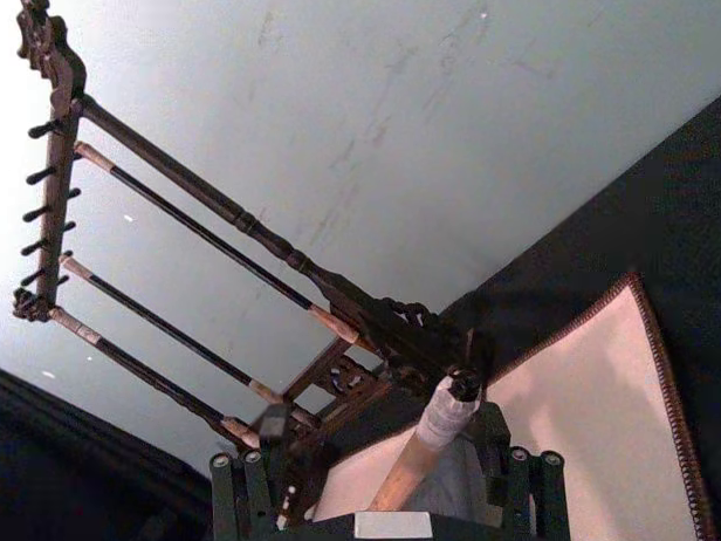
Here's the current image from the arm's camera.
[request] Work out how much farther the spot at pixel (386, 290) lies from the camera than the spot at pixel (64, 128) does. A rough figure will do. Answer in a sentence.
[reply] Depth difference is 22 cm.
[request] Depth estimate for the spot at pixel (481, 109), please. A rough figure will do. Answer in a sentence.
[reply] The depth is 36 cm.
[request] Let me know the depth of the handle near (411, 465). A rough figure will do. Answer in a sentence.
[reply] The camera is 18 cm from the handle near (411, 465).
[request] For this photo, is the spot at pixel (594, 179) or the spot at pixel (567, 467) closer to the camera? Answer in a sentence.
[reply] The spot at pixel (567, 467) is the nearer one.
